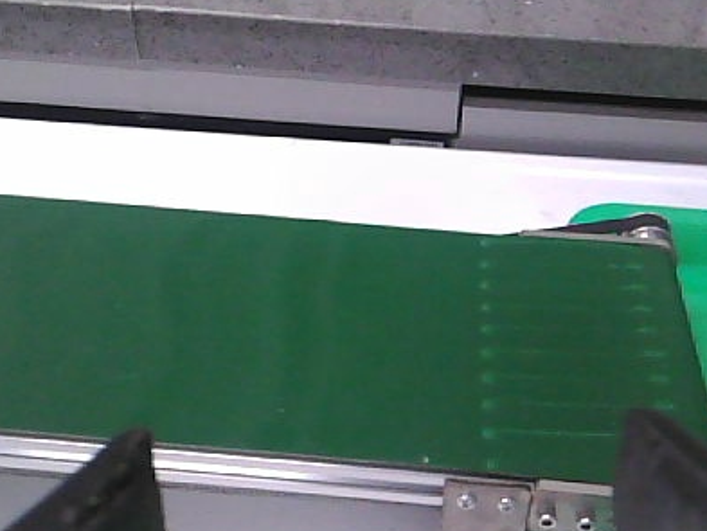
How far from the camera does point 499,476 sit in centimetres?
34.8

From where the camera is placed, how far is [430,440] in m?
0.360

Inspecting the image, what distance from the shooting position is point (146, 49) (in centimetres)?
60.7

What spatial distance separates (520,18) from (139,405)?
0.371 m

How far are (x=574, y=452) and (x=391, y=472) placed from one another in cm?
7.4

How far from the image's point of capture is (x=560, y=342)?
1.319 ft

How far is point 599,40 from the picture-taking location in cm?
57.0

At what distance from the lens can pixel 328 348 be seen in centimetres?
39.8

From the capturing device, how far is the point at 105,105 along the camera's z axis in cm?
65.2

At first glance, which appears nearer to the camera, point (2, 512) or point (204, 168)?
point (2, 512)

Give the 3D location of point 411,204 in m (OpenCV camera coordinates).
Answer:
(0.039, -0.041, 0.592)

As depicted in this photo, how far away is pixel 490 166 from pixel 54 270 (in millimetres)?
317

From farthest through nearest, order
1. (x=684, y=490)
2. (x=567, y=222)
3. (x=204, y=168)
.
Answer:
(x=204, y=168), (x=567, y=222), (x=684, y=490)

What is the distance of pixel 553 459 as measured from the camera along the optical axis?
353 millimetres

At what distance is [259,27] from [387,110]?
109 millimetres

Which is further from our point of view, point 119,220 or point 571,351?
point 119,220

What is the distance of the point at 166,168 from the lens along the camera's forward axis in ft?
2.021

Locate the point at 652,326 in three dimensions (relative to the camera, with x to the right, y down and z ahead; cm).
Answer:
(13.9, 2.8, 41.0)

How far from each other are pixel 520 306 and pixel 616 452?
0.085 m

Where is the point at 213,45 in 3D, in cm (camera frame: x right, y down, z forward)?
(-9.5, -14.9, 60.1)

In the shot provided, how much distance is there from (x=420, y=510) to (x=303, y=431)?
0.089m

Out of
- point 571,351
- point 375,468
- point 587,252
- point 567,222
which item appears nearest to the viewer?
point 375,468

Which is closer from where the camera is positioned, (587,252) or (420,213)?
(587,252)
